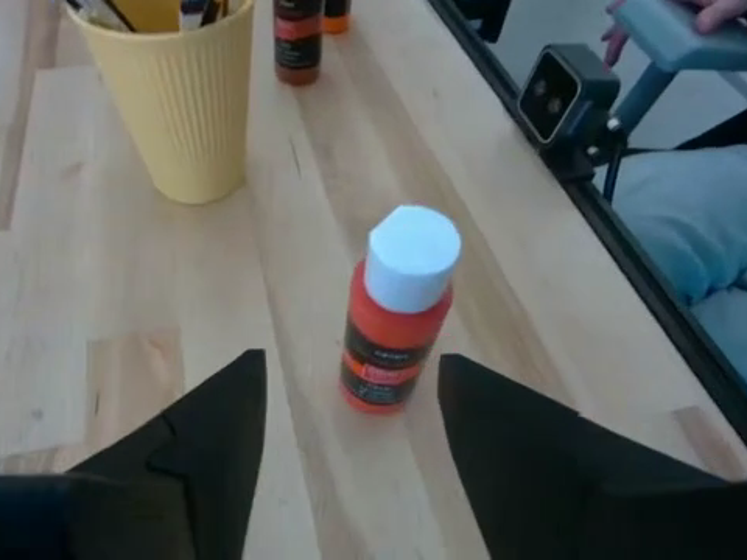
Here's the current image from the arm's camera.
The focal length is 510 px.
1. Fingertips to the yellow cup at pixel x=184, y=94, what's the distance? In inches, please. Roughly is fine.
about 7 inches
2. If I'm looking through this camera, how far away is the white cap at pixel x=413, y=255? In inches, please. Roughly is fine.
about 6 inches
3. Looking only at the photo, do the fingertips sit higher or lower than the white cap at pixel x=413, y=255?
lower
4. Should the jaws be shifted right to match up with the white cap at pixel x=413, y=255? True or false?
true
